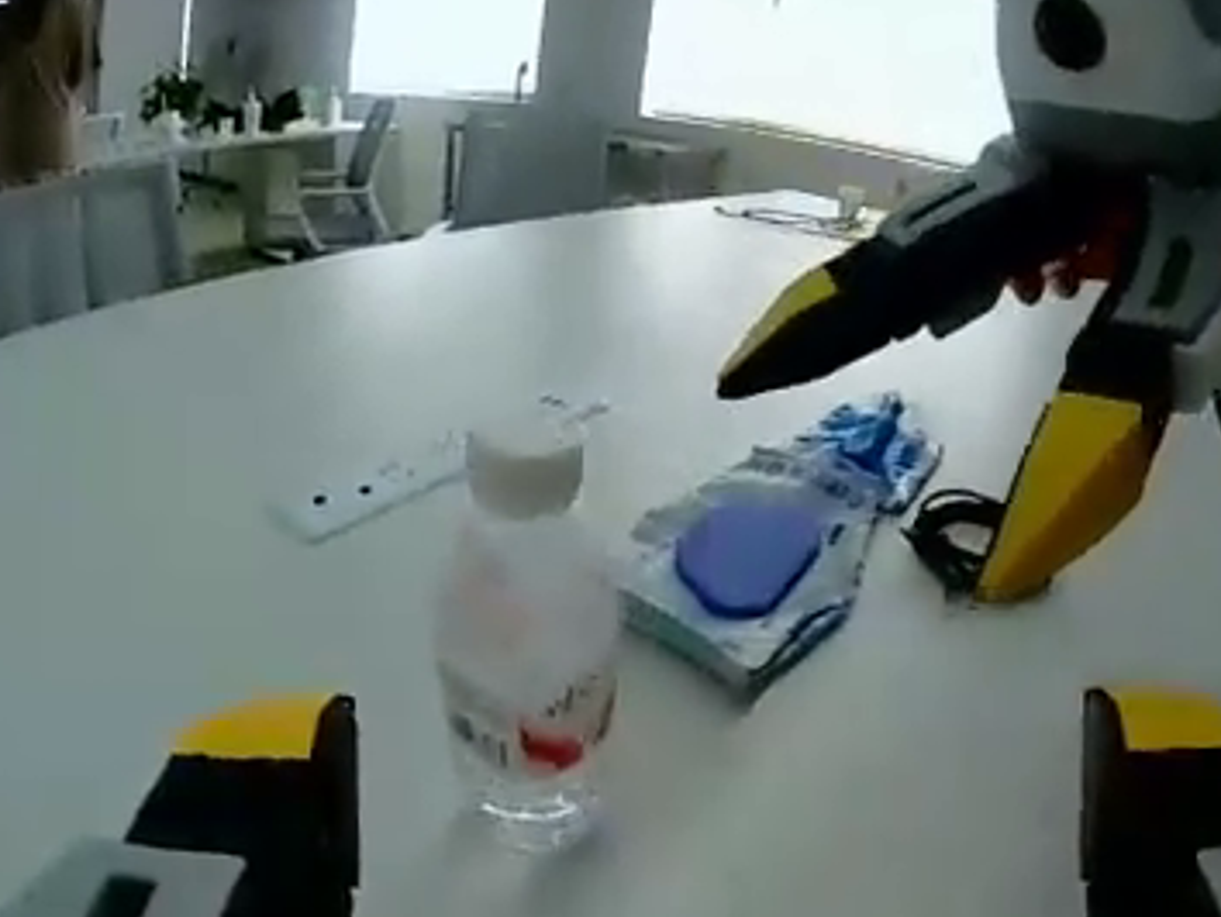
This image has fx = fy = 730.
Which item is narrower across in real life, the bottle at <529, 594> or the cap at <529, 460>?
cap
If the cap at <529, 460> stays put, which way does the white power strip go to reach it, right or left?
right
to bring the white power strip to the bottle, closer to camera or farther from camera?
closer
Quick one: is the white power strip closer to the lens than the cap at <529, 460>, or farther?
farther
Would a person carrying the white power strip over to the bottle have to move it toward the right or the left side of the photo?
right
